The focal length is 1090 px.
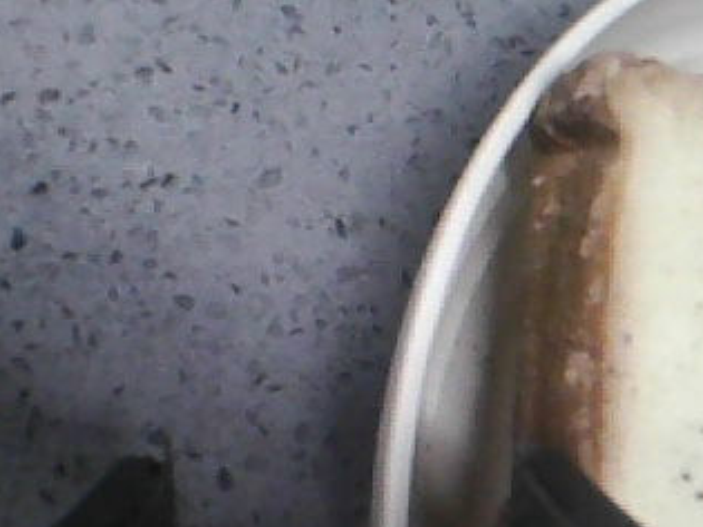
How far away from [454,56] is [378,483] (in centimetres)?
7.7

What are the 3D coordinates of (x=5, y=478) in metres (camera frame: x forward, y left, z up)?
(0.134, 0.042, -0.026)

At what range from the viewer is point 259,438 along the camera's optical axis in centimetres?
15.1

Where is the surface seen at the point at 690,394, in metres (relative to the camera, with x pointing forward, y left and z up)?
(0.133, -0.041, -0.016)

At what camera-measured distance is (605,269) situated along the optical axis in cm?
13.3

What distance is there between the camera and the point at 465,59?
178mm

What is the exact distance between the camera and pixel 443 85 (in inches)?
6.88

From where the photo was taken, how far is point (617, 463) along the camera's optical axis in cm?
12.9

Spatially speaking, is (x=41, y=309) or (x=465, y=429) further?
(x=465, y=429)

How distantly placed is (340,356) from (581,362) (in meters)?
0.040

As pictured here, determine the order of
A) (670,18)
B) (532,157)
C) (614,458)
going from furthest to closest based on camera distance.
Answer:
(670,18) > (532,157) > (614,458)

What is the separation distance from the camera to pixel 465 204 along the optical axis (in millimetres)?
138

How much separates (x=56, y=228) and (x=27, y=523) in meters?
0.037

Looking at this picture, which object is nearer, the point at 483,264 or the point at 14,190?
the point at 14,190

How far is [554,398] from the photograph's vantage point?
13.4 cm

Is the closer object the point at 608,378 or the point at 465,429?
the point at 608,378

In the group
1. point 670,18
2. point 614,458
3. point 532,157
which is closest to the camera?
point 614,458

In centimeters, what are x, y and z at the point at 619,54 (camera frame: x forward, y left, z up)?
(13.8, -3.4, 2.6)

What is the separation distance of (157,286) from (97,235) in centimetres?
1.0

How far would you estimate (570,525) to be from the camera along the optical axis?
99 mm

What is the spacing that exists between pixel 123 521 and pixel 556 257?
2.61 inches

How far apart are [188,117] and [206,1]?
1.8cm

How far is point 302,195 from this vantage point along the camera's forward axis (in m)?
0.160
